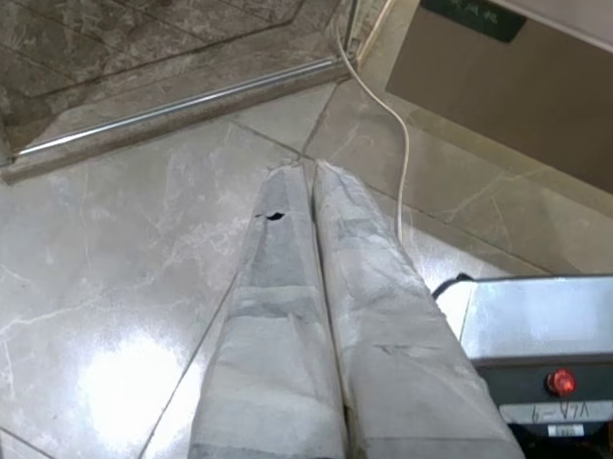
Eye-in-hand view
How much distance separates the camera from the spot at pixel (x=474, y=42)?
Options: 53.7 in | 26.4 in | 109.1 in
26.4 in
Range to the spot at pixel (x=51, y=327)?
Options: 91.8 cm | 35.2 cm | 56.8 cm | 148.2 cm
91.8 cm
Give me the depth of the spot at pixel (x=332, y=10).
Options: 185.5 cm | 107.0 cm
107.0 cm
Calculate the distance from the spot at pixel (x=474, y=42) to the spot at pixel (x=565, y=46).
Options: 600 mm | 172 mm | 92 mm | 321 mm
92 mm
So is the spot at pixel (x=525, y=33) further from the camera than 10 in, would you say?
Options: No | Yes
Yes
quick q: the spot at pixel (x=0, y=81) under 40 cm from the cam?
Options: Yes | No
No
